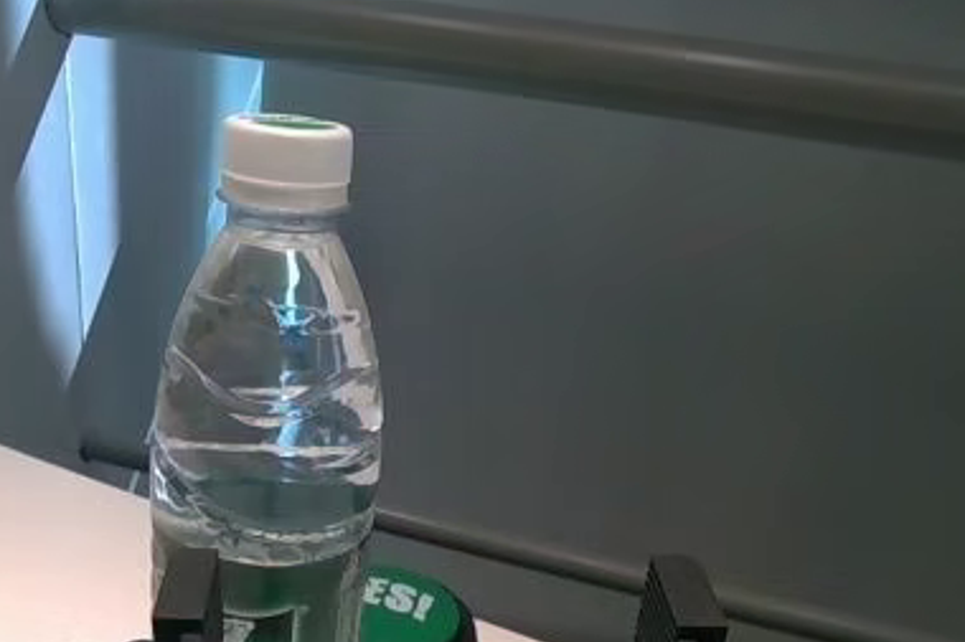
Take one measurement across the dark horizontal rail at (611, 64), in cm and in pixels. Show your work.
Actual size ≈ 4.3 cm
Opposite edges: (606, 107), (616, 29)
Size in the image = √((616 - 606)² + (107 - 29)²) = 79 px
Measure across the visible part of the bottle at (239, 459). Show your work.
Actual size ≈ 5.6 cm
Opposite edges: (150, 455), (378, 467)
Size in the image = √((378 - 150)² + (467 - 455)²) = 228 px
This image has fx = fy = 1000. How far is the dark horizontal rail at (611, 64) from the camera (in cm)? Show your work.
Depth = focal length × actual size / size in the image = 1000 × 4.3 / 79 = 54.4 cm
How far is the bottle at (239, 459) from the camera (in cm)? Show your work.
Depth = focal length × actual size / size in the image = 1000 × 5.6 / 228 = 24.6 cm
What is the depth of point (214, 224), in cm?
100.2
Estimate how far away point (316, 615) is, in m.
0.258
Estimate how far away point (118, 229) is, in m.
0.814
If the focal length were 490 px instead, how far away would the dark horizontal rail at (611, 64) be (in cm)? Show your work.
Depth = focal length × actual size / size in the image = 490 × 4.3 / 79 = 26.7 cm
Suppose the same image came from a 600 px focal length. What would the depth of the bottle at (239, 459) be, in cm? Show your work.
Depth = focal length × actual size / size in the image = 600 × 5.6 / 228 = 14.7 cm
